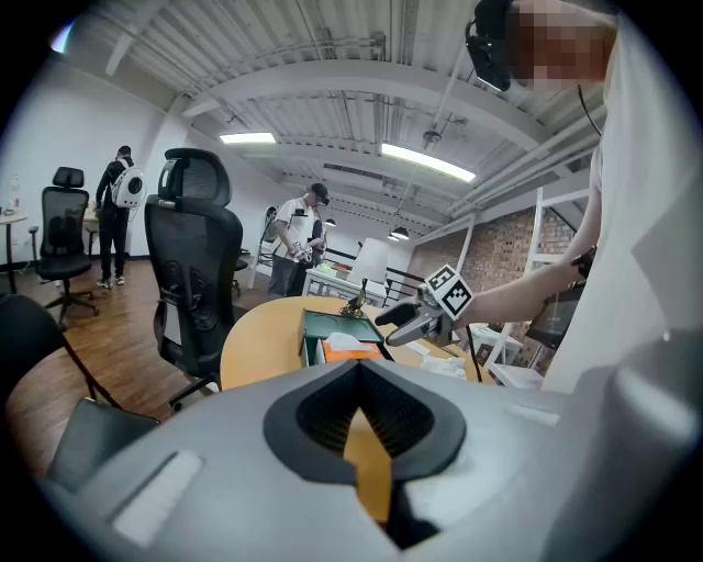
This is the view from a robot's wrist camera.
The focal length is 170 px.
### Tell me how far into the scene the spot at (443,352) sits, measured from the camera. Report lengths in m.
0.614 meters.

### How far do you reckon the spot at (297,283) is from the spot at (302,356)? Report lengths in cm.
167.3 centimeters.

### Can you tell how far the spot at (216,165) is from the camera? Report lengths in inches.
15.3 inches.

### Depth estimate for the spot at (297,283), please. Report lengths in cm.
193.2 centimeters.

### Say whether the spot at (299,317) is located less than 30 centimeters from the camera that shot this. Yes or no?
No.

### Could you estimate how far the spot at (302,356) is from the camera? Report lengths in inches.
14.2 inches.

